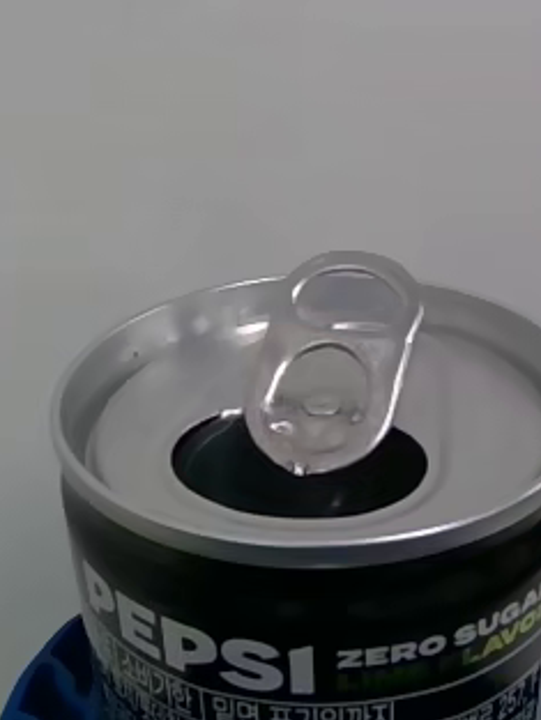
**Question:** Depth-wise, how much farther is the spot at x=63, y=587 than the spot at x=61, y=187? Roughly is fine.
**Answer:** 0.05 m

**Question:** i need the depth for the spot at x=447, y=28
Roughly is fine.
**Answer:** 0.22 m

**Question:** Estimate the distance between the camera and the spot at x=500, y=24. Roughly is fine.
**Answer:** 0.23 m

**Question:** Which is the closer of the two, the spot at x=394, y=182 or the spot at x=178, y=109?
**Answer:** The spot at x=178, y=109

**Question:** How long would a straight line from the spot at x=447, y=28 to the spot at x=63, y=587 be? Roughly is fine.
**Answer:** 0.17 m

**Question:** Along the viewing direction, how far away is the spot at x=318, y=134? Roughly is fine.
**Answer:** 0.22 m

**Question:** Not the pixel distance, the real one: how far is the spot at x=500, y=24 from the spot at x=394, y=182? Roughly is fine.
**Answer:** 0.05 m

